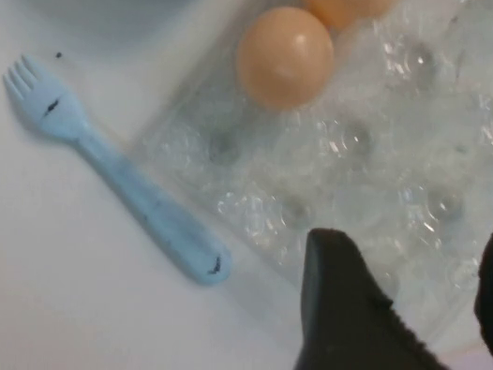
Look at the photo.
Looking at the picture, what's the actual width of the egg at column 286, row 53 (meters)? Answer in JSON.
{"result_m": 0.046}

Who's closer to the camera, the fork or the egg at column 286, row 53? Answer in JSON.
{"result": "egg"}

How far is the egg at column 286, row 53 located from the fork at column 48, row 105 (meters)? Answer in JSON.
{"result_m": 0.149}

